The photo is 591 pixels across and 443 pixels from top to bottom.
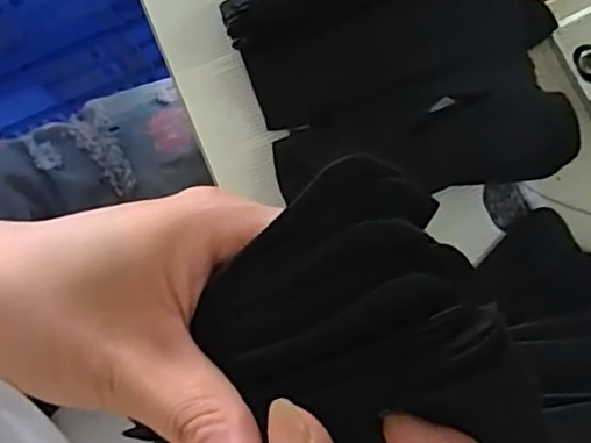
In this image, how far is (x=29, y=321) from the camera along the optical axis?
0.186m

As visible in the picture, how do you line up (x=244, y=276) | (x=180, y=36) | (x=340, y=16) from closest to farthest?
(x=244, y=276), (x=340, y=16), (x=180, y=36)

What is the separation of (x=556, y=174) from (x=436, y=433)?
5.60 inches

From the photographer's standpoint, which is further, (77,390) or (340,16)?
(340,16)

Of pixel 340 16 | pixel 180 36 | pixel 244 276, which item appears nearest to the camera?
pixel 244 276

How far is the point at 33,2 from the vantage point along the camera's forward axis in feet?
2.023

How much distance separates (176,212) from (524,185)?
153 mm

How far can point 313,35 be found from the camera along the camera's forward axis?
0.265 m

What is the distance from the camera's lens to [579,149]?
0.889ft

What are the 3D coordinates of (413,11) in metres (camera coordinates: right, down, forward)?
(0.049, -0.087, 0.268)

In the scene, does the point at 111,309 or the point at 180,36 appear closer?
the point at 111,309

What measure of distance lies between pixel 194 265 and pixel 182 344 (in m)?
0.021

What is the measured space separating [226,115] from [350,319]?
0.146m

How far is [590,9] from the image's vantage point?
27.0 cm

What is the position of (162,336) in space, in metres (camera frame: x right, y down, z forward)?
(-0.036, 0.030, 0.185)

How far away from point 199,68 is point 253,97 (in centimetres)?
2.8

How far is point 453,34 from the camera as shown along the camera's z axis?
0.888 feet

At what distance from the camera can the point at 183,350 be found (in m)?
0.185

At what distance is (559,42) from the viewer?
269mm

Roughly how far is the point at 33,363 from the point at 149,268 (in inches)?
1.57

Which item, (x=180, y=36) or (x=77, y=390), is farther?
(x=180, y=36)

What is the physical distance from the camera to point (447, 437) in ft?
0.560

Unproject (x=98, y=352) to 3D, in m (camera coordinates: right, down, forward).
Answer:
(-0.052, 0.034, 0.183)
